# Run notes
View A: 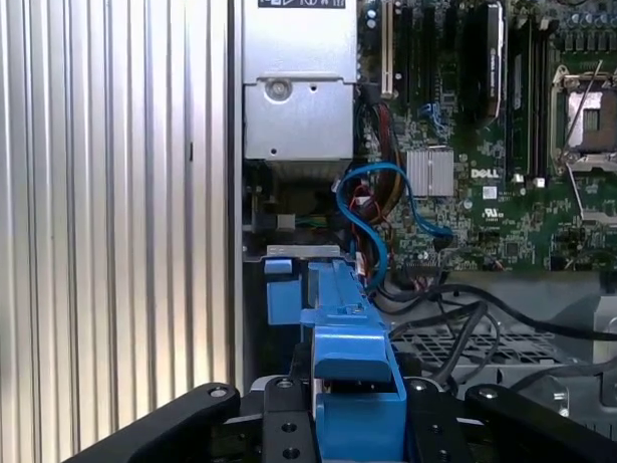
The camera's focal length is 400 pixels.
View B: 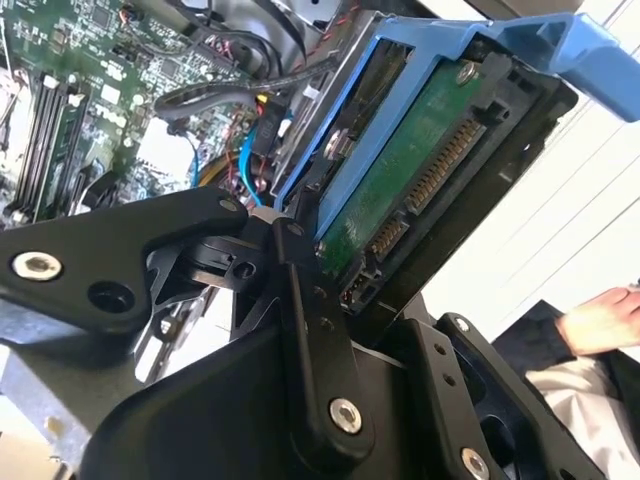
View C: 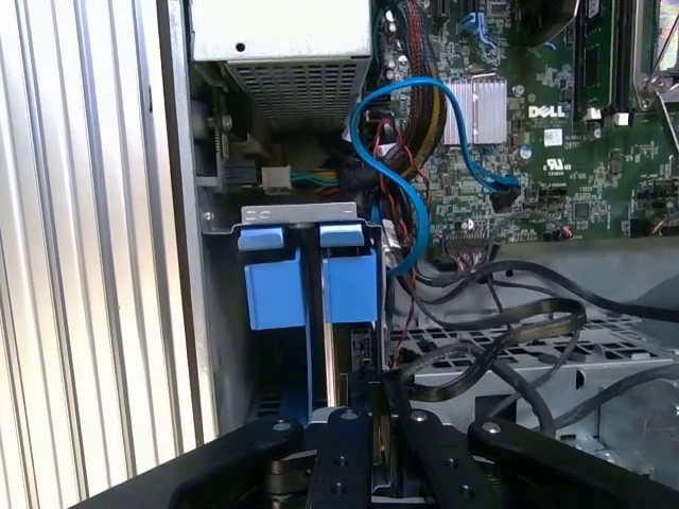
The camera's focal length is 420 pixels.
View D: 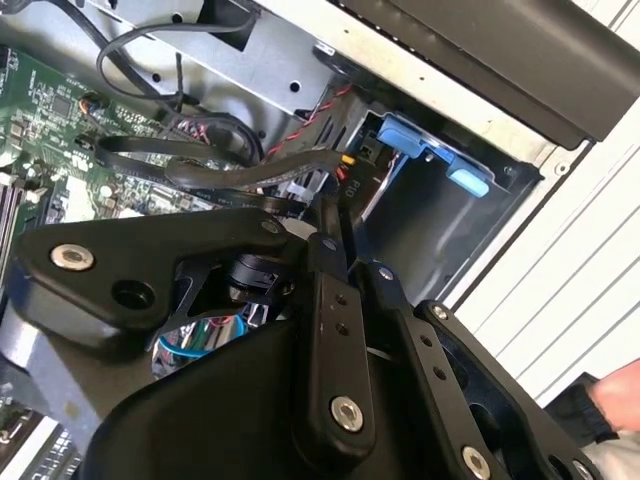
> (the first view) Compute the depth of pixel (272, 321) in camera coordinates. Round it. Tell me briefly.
Its depth is about 24 centimetres.
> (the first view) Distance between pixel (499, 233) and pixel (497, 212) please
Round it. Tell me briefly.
Around 2 centimetres.
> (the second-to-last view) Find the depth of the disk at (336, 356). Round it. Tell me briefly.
I'd estimate 17 centimetres.
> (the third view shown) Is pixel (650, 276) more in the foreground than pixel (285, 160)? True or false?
False
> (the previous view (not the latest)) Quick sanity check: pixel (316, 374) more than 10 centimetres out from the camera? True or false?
True
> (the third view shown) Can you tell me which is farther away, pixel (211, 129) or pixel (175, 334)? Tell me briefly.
That's pixel (175, 334).
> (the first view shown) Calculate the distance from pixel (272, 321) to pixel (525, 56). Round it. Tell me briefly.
approx 32 centimetres
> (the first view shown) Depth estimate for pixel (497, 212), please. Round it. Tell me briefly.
About 38 centimetres.
